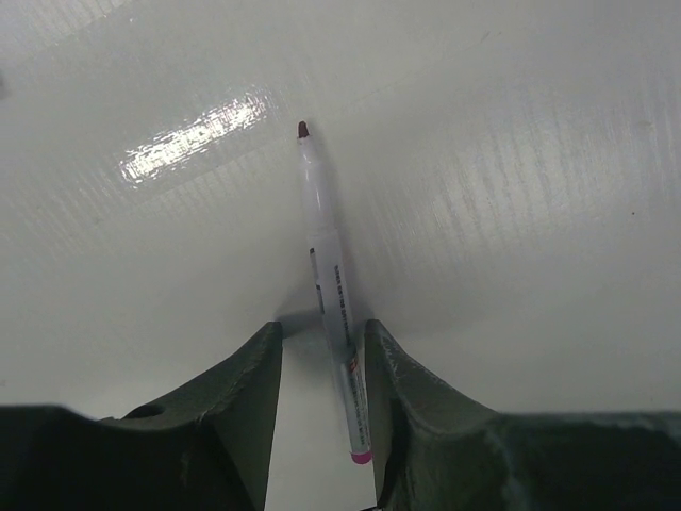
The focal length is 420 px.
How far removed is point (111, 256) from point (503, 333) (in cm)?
14.0

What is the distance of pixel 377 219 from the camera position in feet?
0.434

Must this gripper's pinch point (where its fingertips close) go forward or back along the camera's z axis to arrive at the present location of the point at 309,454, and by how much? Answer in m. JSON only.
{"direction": "forward", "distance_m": 0.029}

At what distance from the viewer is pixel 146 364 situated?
158 mm

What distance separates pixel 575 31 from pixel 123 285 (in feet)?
0.525

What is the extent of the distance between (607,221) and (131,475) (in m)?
0.142

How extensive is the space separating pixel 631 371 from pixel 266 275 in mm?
142

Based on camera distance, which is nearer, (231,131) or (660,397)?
(231,131)

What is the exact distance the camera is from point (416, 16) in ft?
0.358

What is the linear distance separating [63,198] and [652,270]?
196mm

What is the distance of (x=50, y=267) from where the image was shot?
5.58 inches

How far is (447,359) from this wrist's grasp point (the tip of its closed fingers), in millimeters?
48

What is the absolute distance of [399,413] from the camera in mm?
75

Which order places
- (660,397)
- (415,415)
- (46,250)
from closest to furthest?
1. (415,415)
2. (46,250)
3. (660,397)

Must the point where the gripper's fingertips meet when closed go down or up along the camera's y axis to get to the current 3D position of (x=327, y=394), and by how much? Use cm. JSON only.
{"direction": "down", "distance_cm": 2.8}

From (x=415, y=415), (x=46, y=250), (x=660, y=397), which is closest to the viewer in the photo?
(x=415, y=415)

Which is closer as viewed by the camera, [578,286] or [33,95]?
[33,95]

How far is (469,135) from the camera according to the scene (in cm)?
12.1

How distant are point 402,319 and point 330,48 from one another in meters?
0.090

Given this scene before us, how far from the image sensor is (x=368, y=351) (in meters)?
0.132

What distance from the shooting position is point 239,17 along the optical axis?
11.0cm

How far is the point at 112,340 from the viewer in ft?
0.505

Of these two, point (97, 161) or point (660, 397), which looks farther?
point (660, 397)

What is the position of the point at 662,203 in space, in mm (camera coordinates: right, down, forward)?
(100, -17, 129)

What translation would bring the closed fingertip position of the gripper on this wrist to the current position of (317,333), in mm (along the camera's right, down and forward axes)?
(-2, 2, 3)

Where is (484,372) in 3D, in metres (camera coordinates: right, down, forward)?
(0.053, 0.043, 0.157)

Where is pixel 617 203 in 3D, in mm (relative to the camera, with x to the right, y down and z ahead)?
(86, -17, 129)
